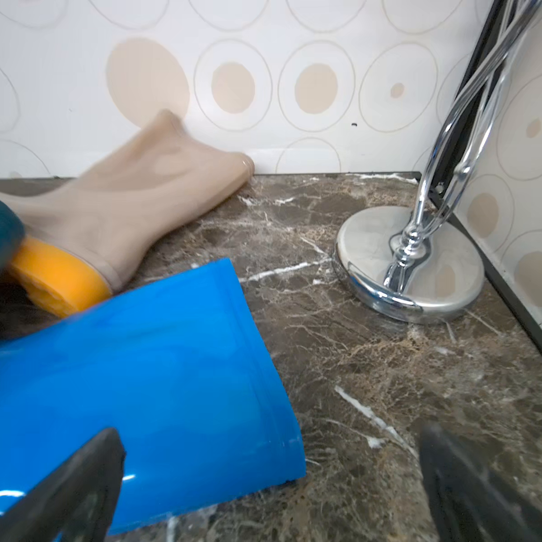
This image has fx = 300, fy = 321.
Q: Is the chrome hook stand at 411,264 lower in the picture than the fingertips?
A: no
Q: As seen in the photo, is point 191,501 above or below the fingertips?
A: below
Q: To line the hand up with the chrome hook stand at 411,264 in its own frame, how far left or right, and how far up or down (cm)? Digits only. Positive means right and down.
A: [13.5, 3.9]
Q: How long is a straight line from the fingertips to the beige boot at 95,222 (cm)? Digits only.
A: 27.2
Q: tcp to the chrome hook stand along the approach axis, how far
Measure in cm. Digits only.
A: 20.3
